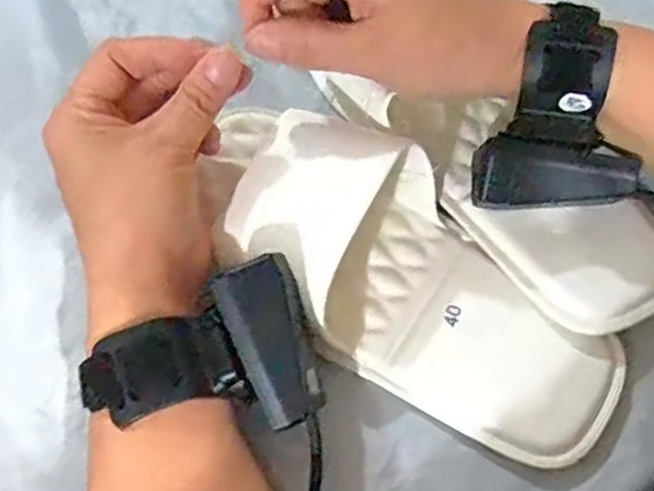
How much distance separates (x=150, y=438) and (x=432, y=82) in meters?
0.188

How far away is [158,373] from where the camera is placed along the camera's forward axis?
0.993 ft

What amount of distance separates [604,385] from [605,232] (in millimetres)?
72

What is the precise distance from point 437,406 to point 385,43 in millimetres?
161

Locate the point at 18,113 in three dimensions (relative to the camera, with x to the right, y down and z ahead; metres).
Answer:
(-0.178, -0.076, 0.434)

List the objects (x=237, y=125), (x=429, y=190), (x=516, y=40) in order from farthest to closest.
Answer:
1. (x=237, y=125)
2. (x=429, y=190)
3. (x=516, y=40)

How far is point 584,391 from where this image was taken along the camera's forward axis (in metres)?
0.339

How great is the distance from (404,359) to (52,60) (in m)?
0.272

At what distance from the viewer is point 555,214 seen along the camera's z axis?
360mm

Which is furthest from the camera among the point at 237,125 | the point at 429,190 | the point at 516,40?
the point at 237,125

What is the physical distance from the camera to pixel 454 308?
1.149 ft

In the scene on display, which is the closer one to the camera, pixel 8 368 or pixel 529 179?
pixel 529 179

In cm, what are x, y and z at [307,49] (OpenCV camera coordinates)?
(-0.9, -8.5, 32.5)

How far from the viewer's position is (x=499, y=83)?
1.066 feet

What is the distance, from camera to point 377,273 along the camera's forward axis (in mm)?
363

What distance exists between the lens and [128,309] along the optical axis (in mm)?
311

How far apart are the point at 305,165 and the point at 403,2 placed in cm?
8.4

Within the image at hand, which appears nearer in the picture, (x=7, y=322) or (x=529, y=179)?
(x=529, y=179)

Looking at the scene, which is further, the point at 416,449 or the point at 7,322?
the point at 7,322

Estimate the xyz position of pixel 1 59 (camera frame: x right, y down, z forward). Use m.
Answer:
(-0.192, -0.110, 0.443)

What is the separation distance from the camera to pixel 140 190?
12.79 inches

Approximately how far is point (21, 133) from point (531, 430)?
0.317 metres

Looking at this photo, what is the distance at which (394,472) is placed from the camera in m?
0.340
